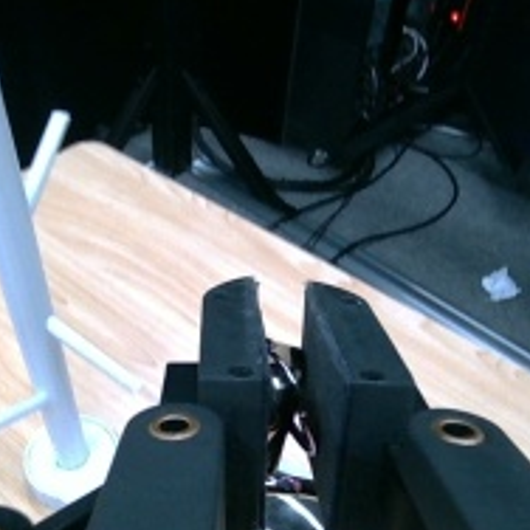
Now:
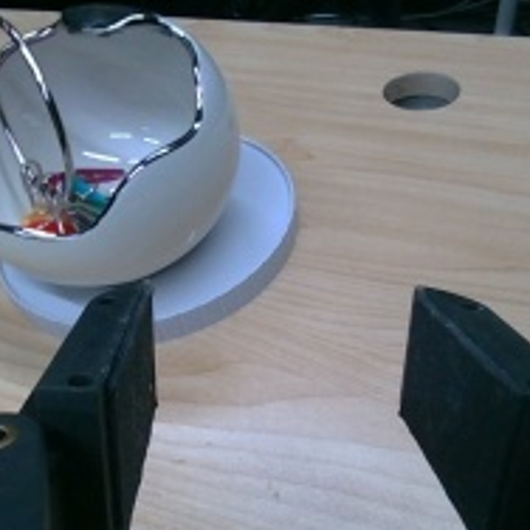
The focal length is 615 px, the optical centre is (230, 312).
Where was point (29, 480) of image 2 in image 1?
on the gripper
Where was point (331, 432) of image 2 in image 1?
out of view
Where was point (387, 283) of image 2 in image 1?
out of view
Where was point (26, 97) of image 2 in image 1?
hidden
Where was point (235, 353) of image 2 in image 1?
out of view
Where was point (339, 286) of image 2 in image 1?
out of view
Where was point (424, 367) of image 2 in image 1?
on the gripper
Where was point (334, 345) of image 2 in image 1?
out of view
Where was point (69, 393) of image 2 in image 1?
on the gripper
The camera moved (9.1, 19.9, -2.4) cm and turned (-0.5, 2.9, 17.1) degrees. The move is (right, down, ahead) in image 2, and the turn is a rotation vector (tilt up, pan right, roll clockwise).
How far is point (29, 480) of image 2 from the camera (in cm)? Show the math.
Match in image 1: it moves with the camera, so can't triangulate
Estimated depth ≈ 6.2 cm
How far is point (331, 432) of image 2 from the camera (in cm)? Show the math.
Match in image 1: out of view, so can't triangulate
Estimated depth ≈ 24.7 cm
